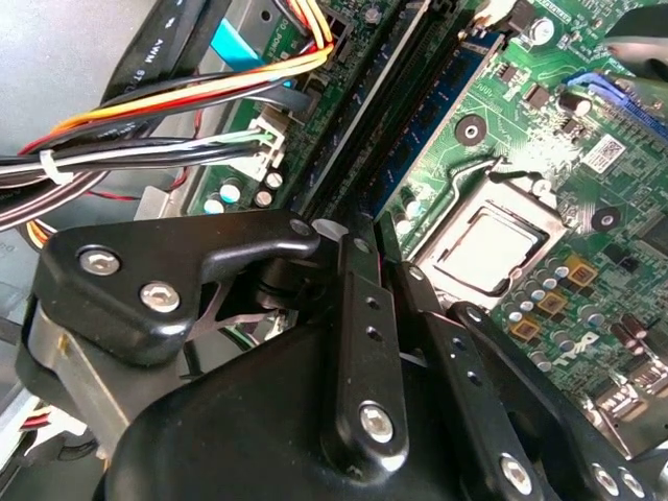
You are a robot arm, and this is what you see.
1. How far does the camera sit from the point at (50, 390)? Tell me briefly.
About 79 millimeters from the camera.
2. does the point at (22, 273) sit closer to the lens than the point at (349, 280) does
no
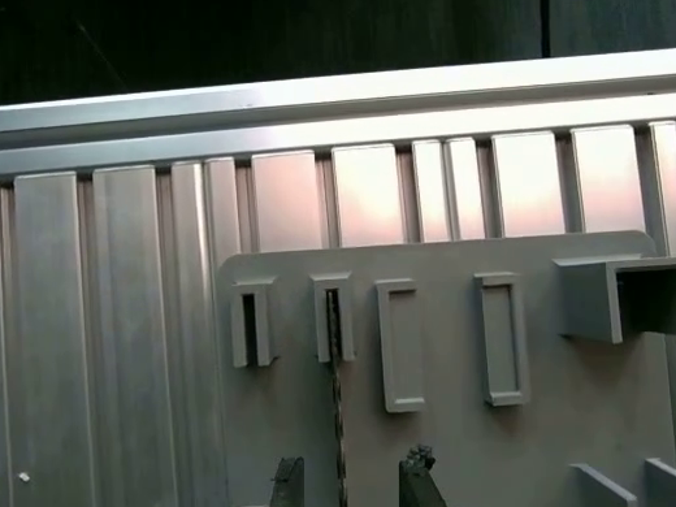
3. How far does the camera sit from the point at (150, 37)? Tell me briefly.
About 1086 millimeters from the camera.
4. does the point at (473, 83) sit closer to the lens than the point at (523, 30) does
yes
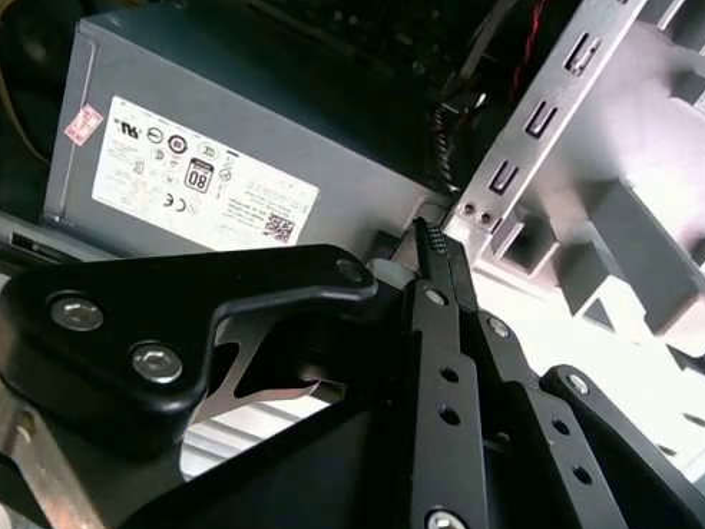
5. How far does the camera sit from the point at (625, 92)? Tell me briefly.
About 327 millimeters from the camera.
6. does the point at (432, 227) sit closer to the lens than the point at (414, 58) does
yes
